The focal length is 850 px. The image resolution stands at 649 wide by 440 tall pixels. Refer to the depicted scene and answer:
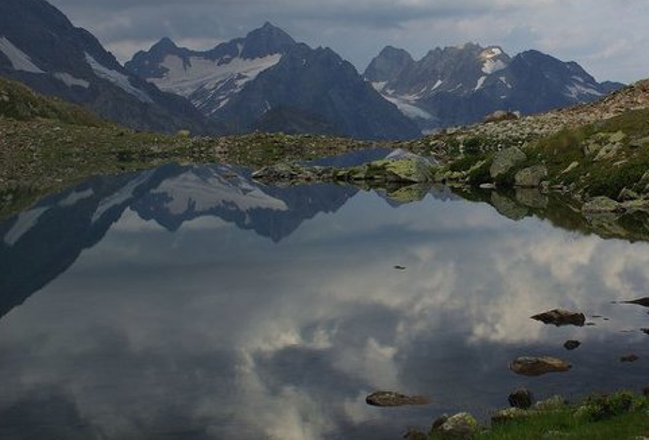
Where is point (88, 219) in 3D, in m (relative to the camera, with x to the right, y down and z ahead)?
(-20.71, 0.02, 72.39)

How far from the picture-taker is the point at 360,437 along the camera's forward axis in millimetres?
22656

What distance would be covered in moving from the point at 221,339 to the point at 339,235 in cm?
3200

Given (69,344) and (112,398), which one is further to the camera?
(69,344)

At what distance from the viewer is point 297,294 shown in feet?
137

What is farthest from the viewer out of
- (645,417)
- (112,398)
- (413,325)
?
(413,325)

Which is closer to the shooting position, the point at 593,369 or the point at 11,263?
the point at 593,369

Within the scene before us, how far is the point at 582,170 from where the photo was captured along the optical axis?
85393mm

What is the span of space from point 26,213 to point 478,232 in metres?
37.8

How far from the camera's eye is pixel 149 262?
51626mm

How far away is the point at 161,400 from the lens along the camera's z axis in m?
25.2

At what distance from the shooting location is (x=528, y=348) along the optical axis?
105 feet

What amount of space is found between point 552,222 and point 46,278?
3829 centimetres

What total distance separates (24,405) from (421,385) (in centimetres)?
1203

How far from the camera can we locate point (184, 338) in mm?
32963

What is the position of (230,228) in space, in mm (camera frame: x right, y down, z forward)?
(-7884, 743, 69312)

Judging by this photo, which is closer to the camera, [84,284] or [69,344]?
[69,344]

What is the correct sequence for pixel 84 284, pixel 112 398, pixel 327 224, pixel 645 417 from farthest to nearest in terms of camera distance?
pixel 327 224 > pixel 84 284 > pixel 112 398 > pixel 645 417

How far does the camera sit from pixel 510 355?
102 ft

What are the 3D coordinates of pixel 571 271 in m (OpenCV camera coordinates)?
(11.97, 2.57, 46.38)

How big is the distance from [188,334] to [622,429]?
17.8 metres

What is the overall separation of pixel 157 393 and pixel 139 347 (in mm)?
5858

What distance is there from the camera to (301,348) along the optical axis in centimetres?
3161
